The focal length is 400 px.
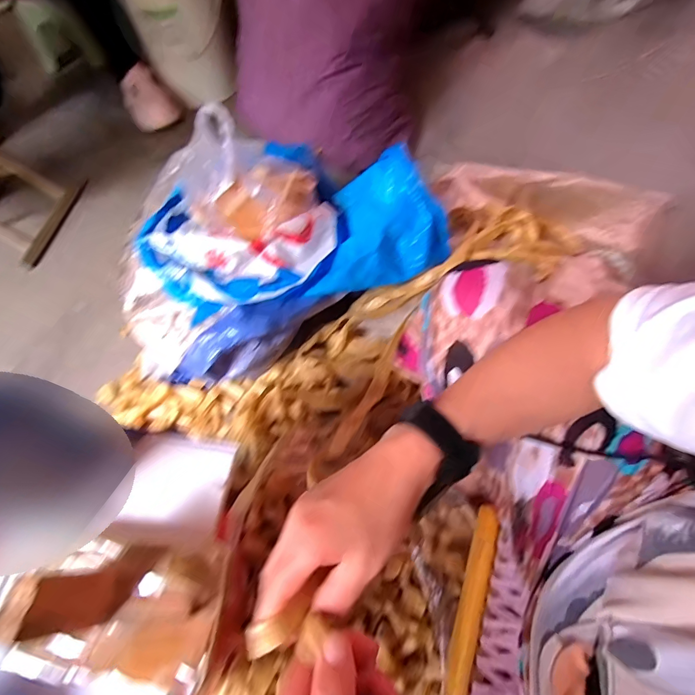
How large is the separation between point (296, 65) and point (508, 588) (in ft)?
4.005

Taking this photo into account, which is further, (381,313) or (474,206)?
(474,206)

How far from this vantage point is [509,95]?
1461 millimetres

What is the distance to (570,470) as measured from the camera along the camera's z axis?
14.36 inches

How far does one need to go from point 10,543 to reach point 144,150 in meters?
1.145

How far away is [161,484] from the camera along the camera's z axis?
14.04 inches

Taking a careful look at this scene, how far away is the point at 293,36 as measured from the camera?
0.991 metres

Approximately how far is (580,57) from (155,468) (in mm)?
1764

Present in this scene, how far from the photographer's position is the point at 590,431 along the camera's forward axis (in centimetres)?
35.8

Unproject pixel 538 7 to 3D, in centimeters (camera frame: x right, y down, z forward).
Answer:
(69.4, -123.6, 145.0)

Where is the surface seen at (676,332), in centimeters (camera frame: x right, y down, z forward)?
(19.3, -0.9, 23.5)

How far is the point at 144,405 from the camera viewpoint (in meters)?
0.769

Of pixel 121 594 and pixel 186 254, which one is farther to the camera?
pixel 186 254

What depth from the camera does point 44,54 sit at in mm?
1299

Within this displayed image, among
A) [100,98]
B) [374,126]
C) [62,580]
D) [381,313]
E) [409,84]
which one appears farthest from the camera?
[409,84]

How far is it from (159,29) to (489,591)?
4.871ft

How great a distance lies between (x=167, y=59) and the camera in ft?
3.791

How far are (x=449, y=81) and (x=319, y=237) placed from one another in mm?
1207

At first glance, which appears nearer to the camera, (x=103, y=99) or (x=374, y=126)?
(x=374, y=126)

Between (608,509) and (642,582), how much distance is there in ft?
0.361

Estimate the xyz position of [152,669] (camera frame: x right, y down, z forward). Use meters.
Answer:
(-0.136, 0.225, 0.279)

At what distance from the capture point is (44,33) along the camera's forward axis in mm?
1266

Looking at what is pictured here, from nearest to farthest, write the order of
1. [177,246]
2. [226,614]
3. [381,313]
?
[226,614]
[177,246]
[381,313]
